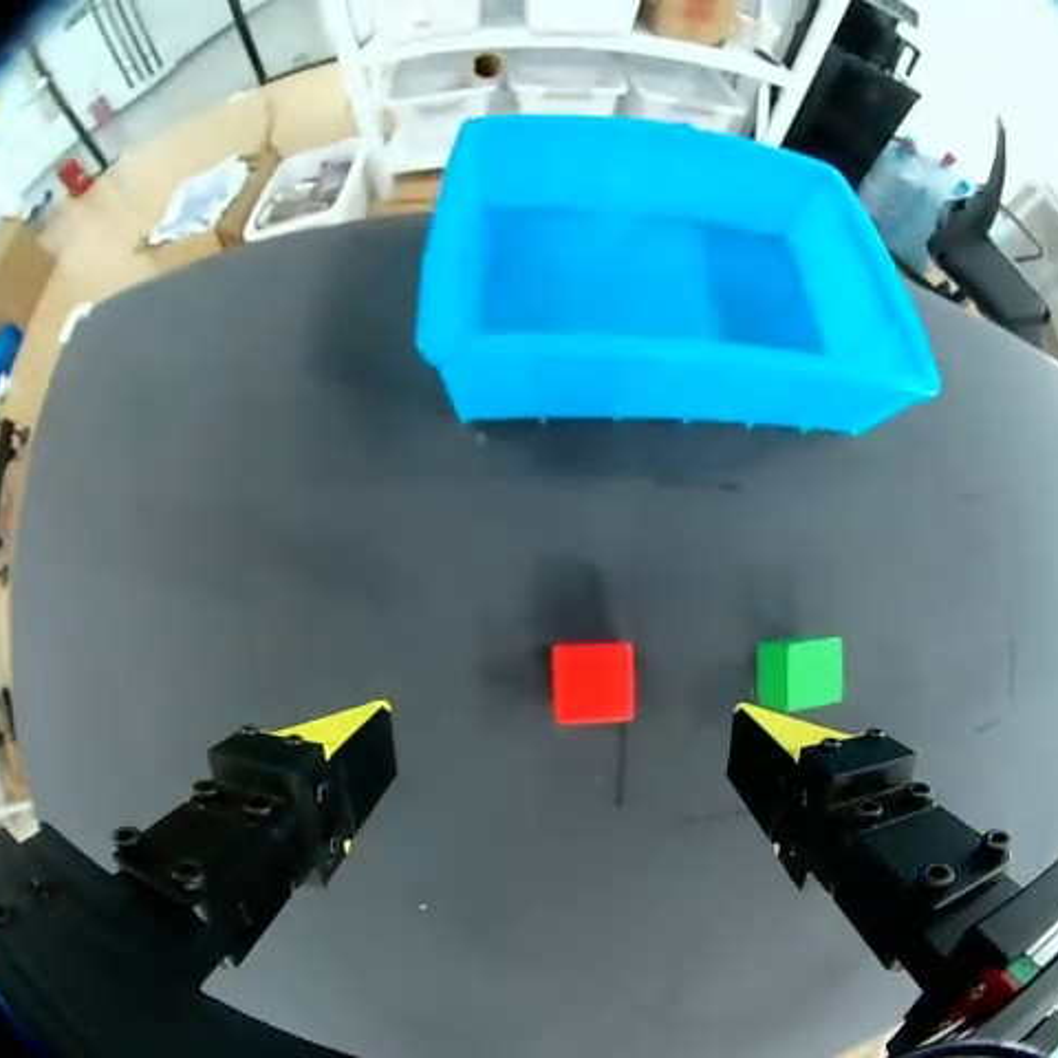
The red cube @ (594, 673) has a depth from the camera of 0.170 meters.
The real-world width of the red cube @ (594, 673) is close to 0.030 meters.
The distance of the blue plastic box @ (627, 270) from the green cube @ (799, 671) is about 0.226 meters.
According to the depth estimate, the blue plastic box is 0.231 meters from the camera.
